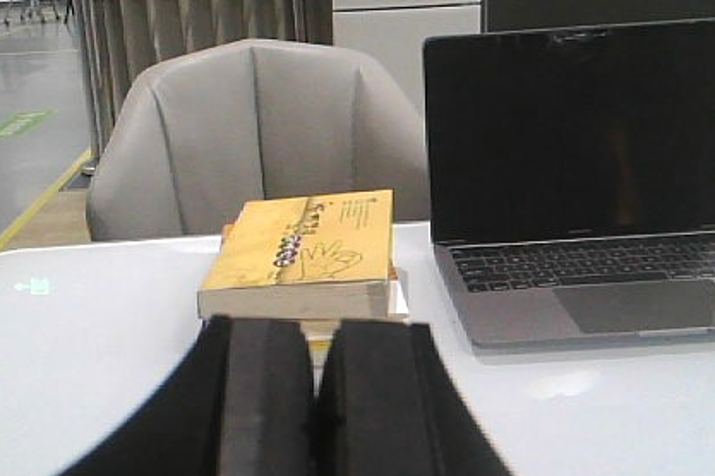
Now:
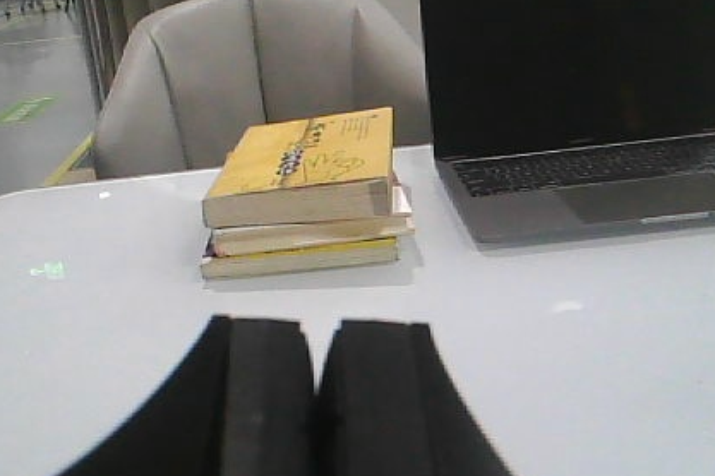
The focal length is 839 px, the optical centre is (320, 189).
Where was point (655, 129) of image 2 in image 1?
[655, 223]
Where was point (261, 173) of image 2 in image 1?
[258, 262]
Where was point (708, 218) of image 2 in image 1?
[707, 334]
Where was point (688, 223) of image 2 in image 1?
[686, 337]
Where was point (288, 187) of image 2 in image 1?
[286, 283]
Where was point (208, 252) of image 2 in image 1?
hidden
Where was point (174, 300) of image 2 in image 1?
hidden
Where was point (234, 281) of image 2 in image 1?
hidden
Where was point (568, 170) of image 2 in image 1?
[566, 265]
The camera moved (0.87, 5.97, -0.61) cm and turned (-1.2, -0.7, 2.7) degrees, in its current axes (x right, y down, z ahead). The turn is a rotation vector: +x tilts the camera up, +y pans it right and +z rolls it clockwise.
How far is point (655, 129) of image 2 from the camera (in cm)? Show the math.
Match in image 1: (655, 223)
Lens distortion: small
Without the rotation = (655, 223) rotated by (1.2, 0.7, -2.7) degrees = (668, 189)
Parallax in y = 189 - 129 = 60 px
Pixels from centre = 189 - 189 = 0 px
Depth = (focal length × move down - pixels from centre × move ahead) / parallax = (839 × 5.97 - 0 × (-0.61)) / 60 = (5008.83 - 0) / 60 = 5008.83 / 60 = 83.5 cm
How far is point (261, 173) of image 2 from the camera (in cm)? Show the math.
Match in image 1: (258, 262)
Lens distortion: small
Without the rotation = (258, 262) rotated by (1.2, 0.7, -2.7) degrees = (271, 247)
Parallax in y = 247 - 173 = 74 px
Pixels from centre = 247 - 189 = 58 px
Depth = (focal length × move down - pixels from centre × move ahead) / parallax = (839 × 5.97 - 58 × (-0.61)) / 74 = (5008.83 - (-35.38)) / 74 = 5044.21 / 74 = 68.2 cm
